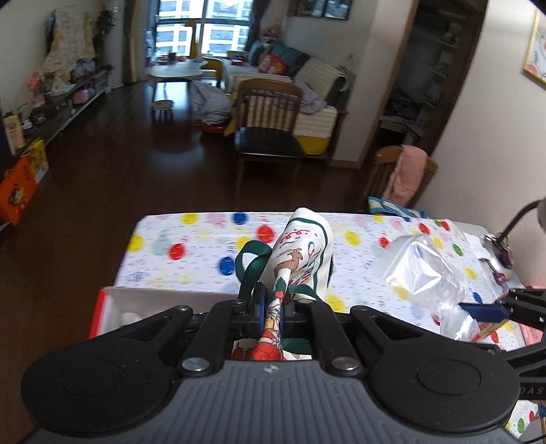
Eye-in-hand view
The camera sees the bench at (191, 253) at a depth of forty-nine centimetres.
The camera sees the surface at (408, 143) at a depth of two hundred eighty-two centimetres.
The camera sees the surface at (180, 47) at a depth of three hundred fifty-eight centimetres.
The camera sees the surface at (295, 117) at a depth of one hundred sixty-four centimetres.
